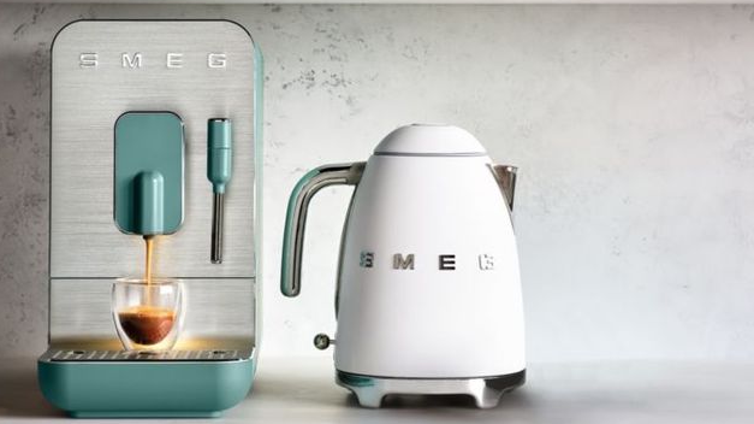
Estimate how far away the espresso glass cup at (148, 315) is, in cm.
169.4
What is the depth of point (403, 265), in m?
1.707
